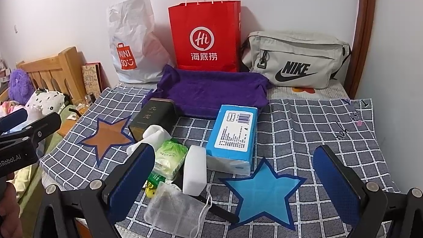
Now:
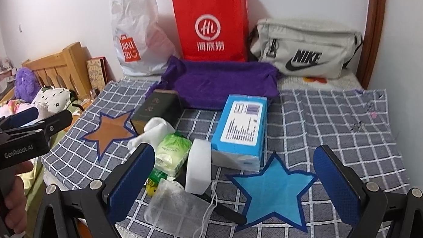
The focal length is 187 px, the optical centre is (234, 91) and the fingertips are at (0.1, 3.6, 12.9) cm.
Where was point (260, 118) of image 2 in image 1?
[250, 127]
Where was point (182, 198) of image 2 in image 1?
[179, 199]
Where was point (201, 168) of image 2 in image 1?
[197, 172]
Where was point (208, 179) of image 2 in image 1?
[204, 182]
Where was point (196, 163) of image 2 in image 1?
[193, 167]
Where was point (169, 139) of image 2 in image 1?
[166, 145]
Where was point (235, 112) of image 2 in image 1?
[227, 120]
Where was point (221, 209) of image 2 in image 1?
[216, 209]
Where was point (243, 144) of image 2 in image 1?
[235, 150]
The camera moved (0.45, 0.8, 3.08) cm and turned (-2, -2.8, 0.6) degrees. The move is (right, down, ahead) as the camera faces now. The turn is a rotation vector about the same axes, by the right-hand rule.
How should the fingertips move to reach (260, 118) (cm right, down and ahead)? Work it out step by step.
Match in image 1: (250, 127)
Lens distortion: small
With the camera's turn undone = (250, 127) rotated by (2, 2.8, -0.6) degrees = (259, 120)
Shift in y = 120 - 118 = 2 px, too small to triangulate
Estimated depth: about 36.1 cm
Right of the camera = (x - centre x) * depth / focal length = (260 - 234) * 36.1 / 187 = 5.0 cm
Down from the camera = (y - centre y) * depth / focal length = (118 - 91) * 36.1 / 187 = 5.2 cm
From the fingertips = (right, down, depth) - fingertips = (5.0, 5.2, 36.1) - (0.1, 3.6, 12.9) = (4.9, 1.6, 23.2) cm
Between the fingers? no
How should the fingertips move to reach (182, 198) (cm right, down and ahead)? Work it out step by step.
Match in image 1: (179, 199)
Lens distortion: too large to triangulate
Estimated depth: about 26.4 cm
Right of the camera: about -8.6 cm
Down from the camera: about 17.6 cm
From the fingertips = (right, down, depth) - fingertips = (-8.6, 17.6, 26.4) - (0.1, 3.6, 12.9) = (-8.7, 14.0, 13.5) cm
Between the fingers? no
